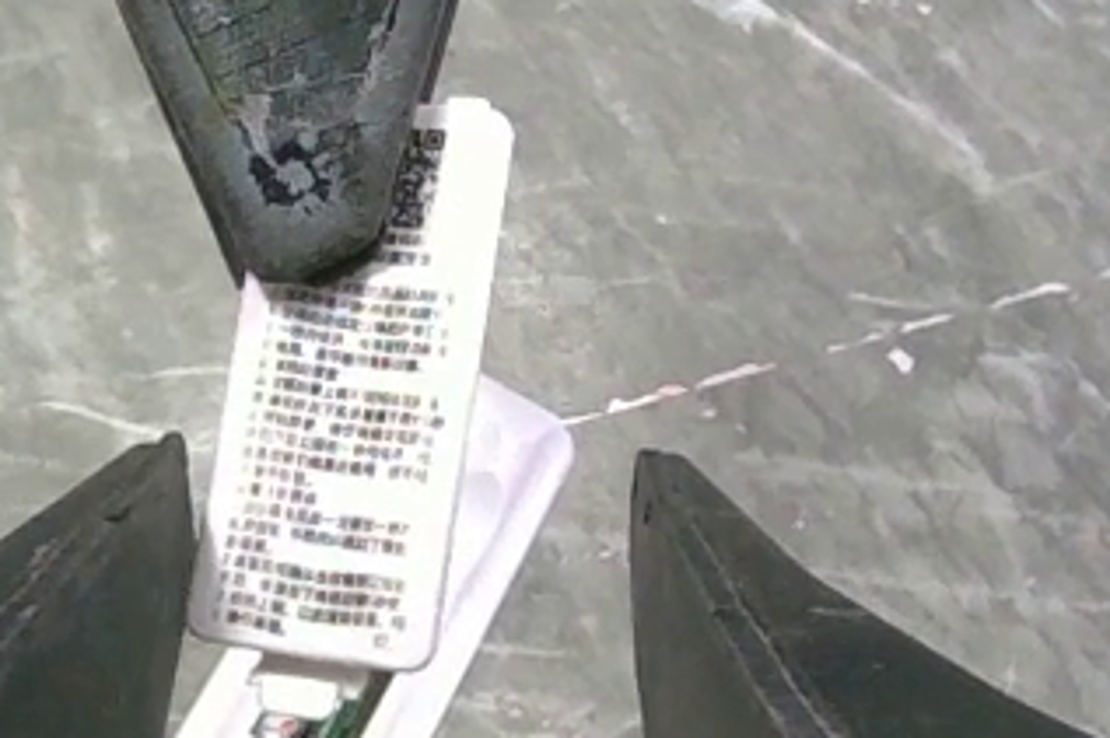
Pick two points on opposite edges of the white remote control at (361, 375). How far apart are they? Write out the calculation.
Physical span ~ 2.4 cm
Opposite edges: (231, 355), (474, 393)
Apparent span = sqrt((474 - 231)**2 + (393 - 355)**2) = 246 px
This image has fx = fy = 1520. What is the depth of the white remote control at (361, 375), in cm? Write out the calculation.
Distance from the camera = focal length * physical span / apparent span = 1520 * 2.4 / 246 = 14.8 cm
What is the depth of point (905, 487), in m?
0.402
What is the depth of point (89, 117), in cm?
40.7
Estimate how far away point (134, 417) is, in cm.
37.1
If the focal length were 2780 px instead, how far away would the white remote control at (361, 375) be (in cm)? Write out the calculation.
Distance from the camera = focal length * physical span / apparent span = 2780 * 2.4 / 246 = 27.1 cm
